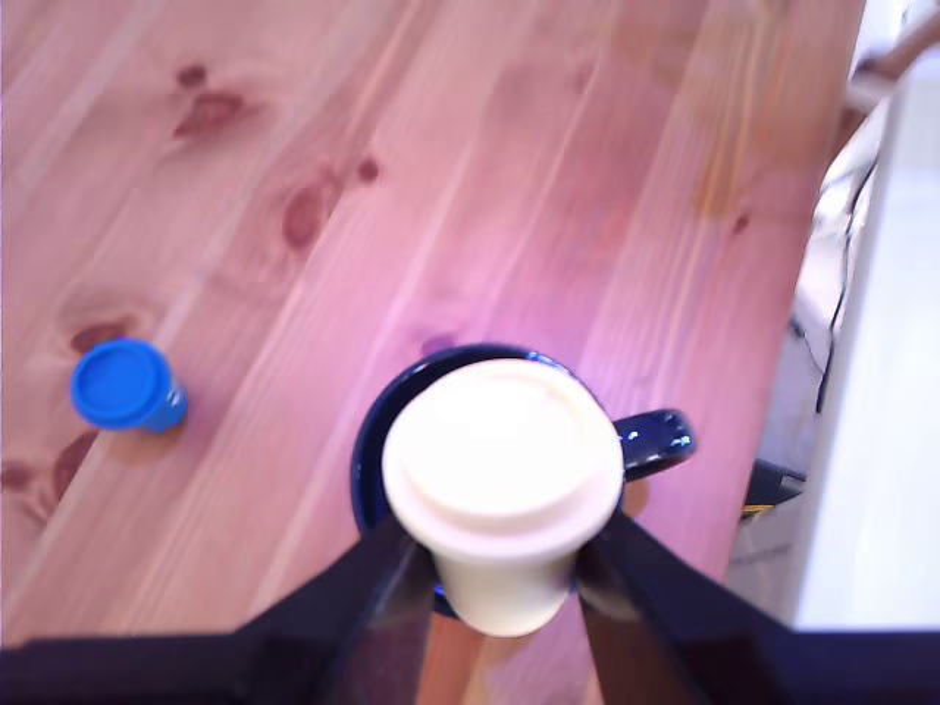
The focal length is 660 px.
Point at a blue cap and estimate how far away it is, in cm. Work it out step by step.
Location: (122, 381)
Opposite edges: (89, 353), (151, 415)
Size in the image = √((151 - 89)² + (415 - 353)²) = 88 px
Physical size ≈ 3.5 cm
Distance from the camera = focal length · physical size / size in the image = 660 · 3.5 / 88 = 26.2 cm
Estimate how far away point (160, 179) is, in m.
0.331
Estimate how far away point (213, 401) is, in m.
0.298
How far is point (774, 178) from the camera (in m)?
0.345
